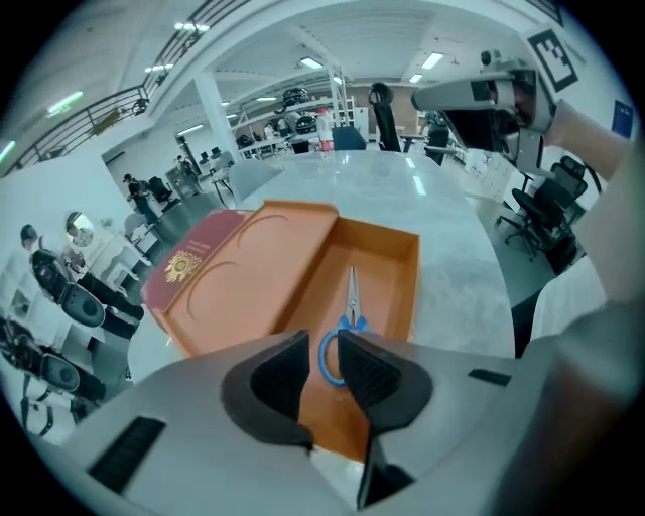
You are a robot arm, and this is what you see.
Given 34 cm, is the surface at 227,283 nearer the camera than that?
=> yes
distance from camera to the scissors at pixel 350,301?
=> Approximately 18.9 cm.
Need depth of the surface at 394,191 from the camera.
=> Around 37.3 cm.
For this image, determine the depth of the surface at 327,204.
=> Around 21.2 cm.
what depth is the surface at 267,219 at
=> Its depth is about 23.2 cm.
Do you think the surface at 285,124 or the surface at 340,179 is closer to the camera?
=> The surface at 340,179 is closer.
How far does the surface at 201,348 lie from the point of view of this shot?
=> Roughly 11.5 cm.
